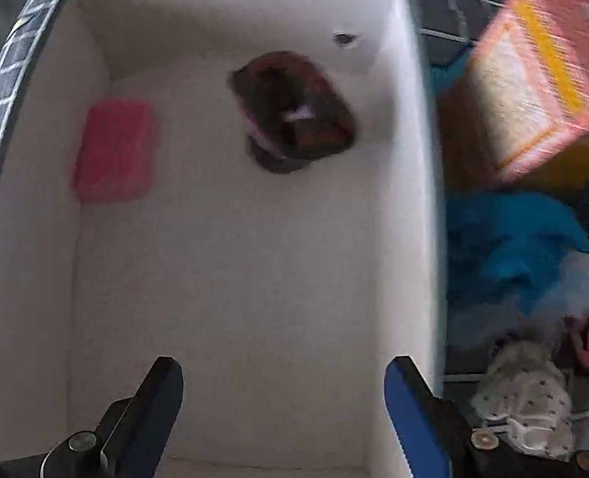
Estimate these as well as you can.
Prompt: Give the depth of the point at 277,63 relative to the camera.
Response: 19.2cm

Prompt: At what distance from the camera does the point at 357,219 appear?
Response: 24.6cm

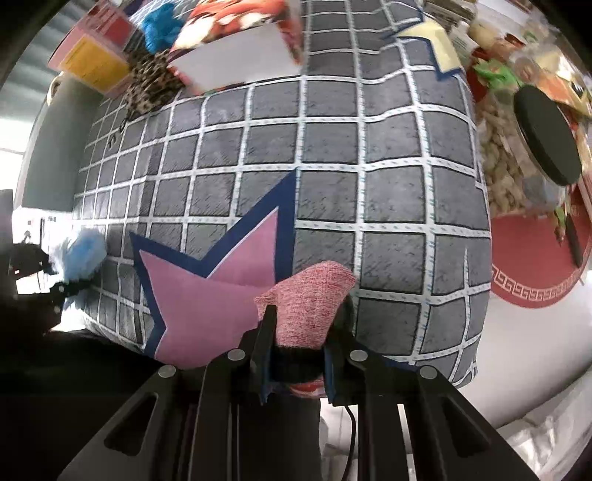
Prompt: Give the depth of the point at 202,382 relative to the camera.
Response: 6.7cm

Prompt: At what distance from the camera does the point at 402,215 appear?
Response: 11.6cm

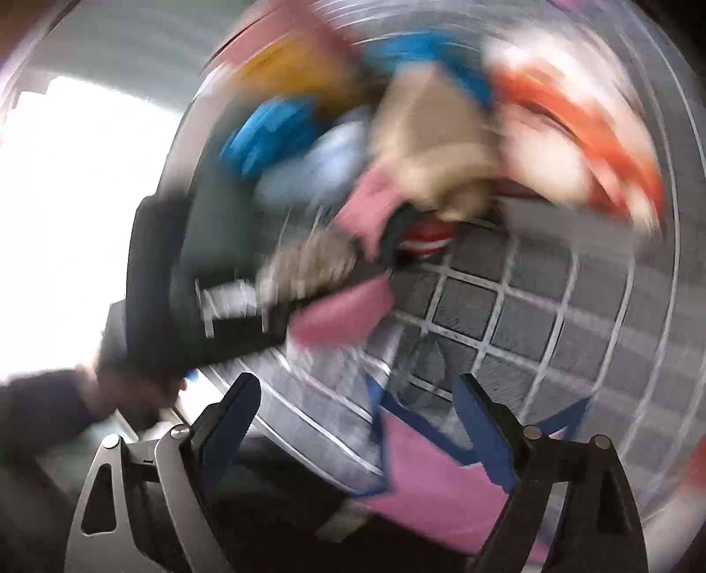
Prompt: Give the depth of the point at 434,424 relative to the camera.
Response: 15.8cm

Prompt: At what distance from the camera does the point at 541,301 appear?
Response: 12.9cm

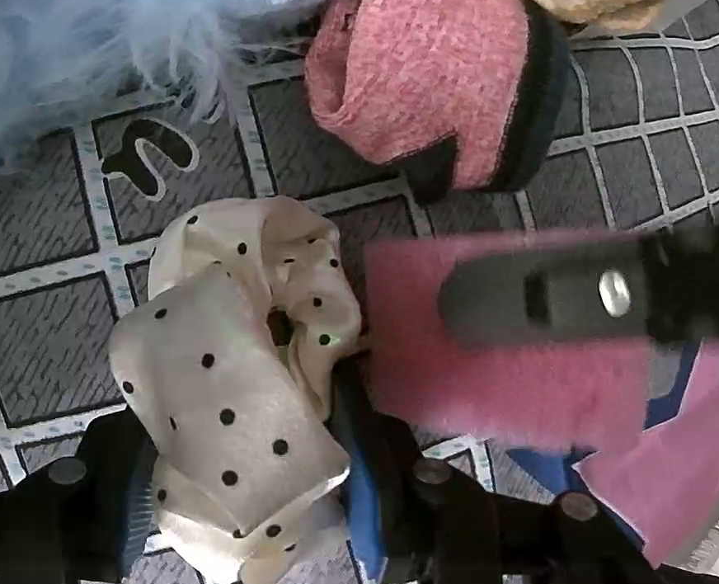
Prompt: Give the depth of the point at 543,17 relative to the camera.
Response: 10.8cm

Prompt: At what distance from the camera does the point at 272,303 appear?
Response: 10.9cm

